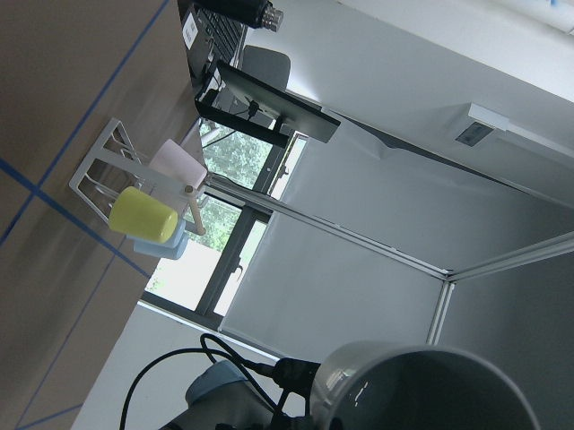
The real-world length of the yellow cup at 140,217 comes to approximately 9.6 centimetres.
